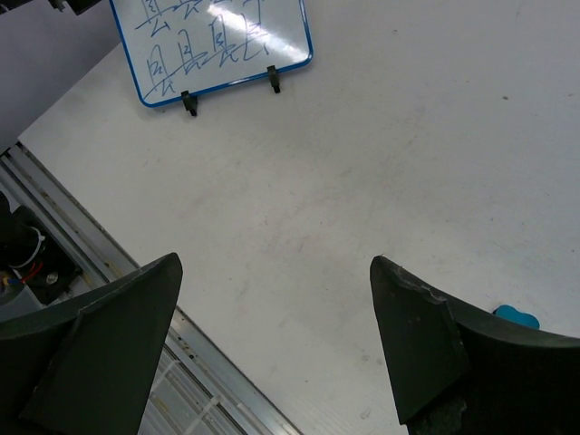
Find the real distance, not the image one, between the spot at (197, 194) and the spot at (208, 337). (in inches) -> 8.2
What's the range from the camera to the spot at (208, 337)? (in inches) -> 17.0
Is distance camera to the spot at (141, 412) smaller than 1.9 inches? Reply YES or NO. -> NO
